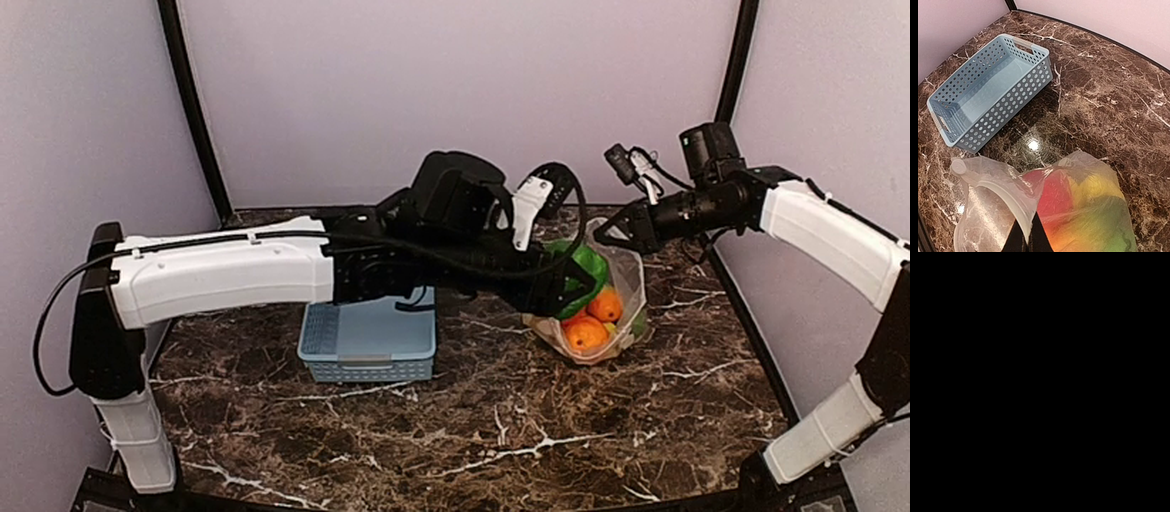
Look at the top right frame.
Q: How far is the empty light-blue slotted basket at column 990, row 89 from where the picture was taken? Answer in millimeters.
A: 477 millimeters
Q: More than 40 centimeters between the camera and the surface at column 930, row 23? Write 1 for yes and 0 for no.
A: 1
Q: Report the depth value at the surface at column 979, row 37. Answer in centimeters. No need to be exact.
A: 67 centimeters
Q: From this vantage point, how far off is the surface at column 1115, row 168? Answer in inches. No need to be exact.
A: 12 inches
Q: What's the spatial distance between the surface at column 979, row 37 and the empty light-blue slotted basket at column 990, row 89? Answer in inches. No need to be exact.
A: 14 inches
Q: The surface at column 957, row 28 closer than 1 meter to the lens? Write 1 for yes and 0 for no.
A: 1
